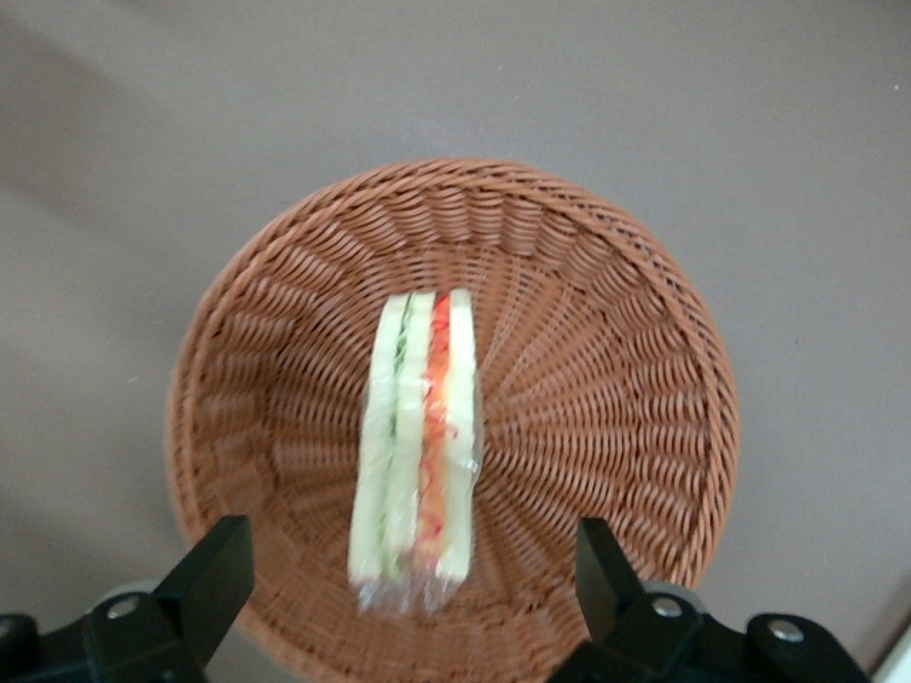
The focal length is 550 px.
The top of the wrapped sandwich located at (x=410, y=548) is 0.130 m above the table.
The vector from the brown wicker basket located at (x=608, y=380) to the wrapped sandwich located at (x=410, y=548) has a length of 0.163 m.
